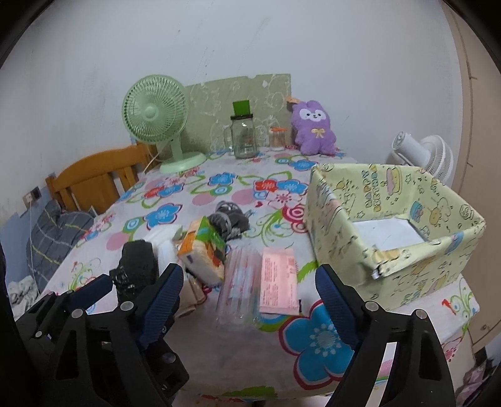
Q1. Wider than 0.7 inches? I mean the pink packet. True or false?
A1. true

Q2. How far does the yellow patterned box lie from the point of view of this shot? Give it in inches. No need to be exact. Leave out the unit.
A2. 5

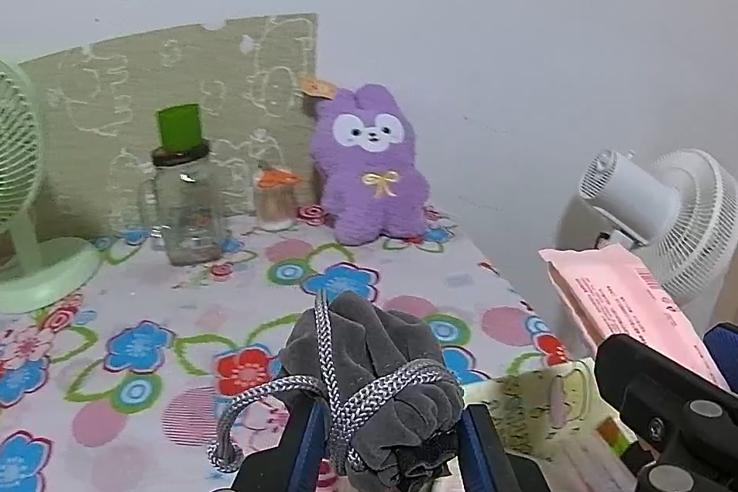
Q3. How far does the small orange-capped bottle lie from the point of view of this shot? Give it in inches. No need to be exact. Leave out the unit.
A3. 24

